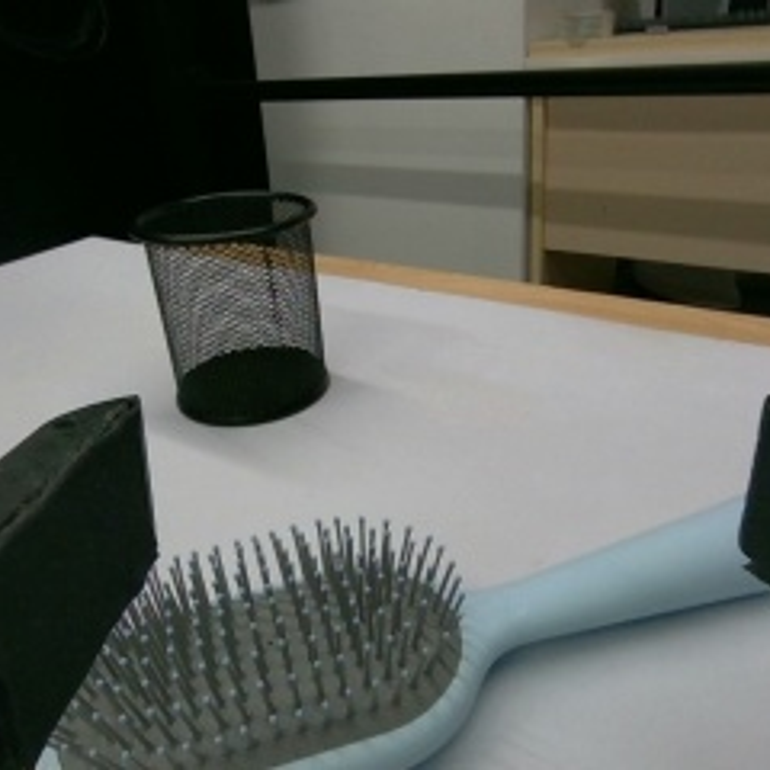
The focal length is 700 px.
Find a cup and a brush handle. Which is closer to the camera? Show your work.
Cup: pixel (229, 239), depth ~ 30.2 cm
Brush handle: pixel (668, 569), depth ~ 21.0 cm
Comparison: 21.0 < 30.2
Answer: brush handle
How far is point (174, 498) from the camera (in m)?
0.297
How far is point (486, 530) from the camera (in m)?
0.264
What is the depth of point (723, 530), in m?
0.216
